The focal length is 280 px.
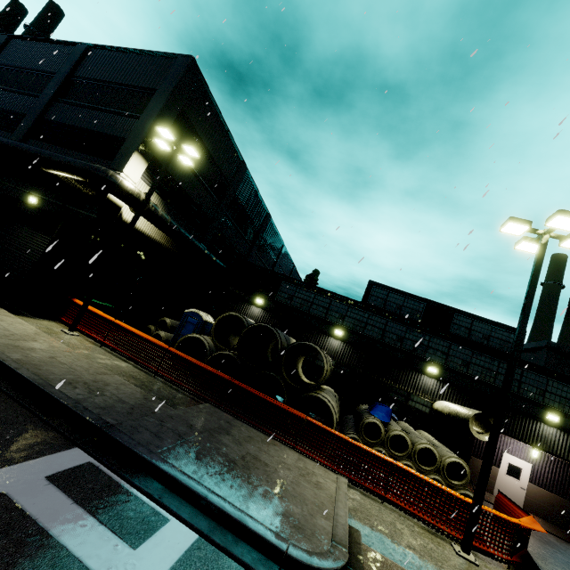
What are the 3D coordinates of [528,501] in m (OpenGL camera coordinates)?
(13.81, -12.29, -16.16)

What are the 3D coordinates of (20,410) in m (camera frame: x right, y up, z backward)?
(-5.36, -2.54, -5.78)

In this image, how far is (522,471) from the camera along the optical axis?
16594mm

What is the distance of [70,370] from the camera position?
26.3ft

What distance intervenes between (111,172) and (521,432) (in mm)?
24573

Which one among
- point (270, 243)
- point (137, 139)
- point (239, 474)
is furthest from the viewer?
point (270, 243)

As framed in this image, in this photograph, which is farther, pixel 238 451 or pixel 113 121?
pixel 113 121

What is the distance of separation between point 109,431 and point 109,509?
1.82m

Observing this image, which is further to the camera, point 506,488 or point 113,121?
point 506,488

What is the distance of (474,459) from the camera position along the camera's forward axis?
56.5ft

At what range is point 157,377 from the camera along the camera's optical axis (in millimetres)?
11430

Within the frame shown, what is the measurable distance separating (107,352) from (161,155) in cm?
1072

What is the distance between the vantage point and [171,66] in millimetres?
15672

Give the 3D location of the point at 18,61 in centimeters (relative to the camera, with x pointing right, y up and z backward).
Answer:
(-1786, 1499, -1908)

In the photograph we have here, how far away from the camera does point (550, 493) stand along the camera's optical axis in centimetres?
1606

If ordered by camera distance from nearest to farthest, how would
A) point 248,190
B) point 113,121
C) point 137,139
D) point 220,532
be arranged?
point 220,532, point 137,139, point 113,121, point 248,190

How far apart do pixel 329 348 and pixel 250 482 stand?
13.1 metres

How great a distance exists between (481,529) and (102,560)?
9675 millimetres

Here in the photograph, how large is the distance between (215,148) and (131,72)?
19.1ft

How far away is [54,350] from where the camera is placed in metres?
9.05

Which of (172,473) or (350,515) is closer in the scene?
(172,473)

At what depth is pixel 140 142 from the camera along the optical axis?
14156 mm

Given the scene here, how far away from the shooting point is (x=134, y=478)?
511 centimetres
